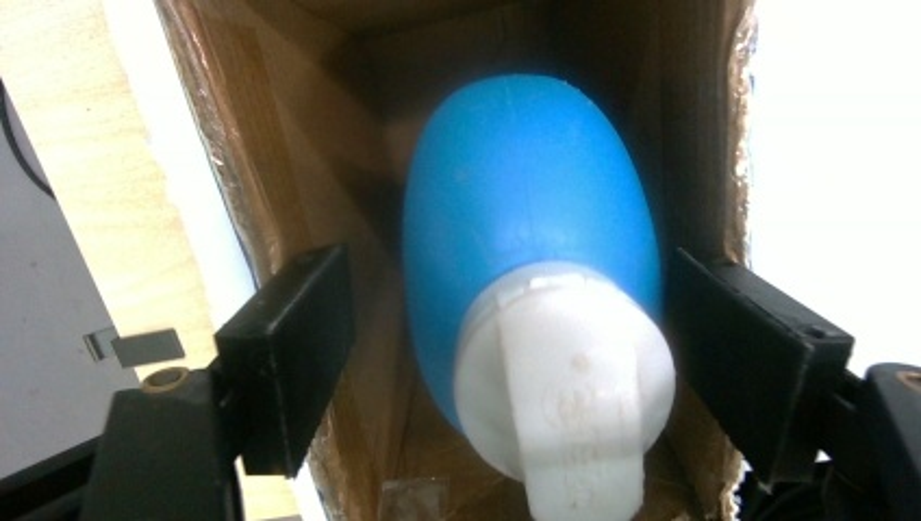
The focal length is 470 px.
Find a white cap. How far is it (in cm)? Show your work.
Location: (563, 370)
Endpoints: (455, 391), (672, 391)
Apparent size = 672 - 455 = 217 px
Actual size ≈ 2.8 cm
Depth = focal length * actual size / apparent size = 470 * 2.8 / 217 = 6.1 cm
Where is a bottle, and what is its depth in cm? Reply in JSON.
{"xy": [533, 250], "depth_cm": 6.8}
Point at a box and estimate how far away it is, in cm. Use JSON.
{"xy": [318, 77], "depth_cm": 14.7}
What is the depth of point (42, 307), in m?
0.990
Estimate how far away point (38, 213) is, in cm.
92.9
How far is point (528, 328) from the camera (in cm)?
6.4
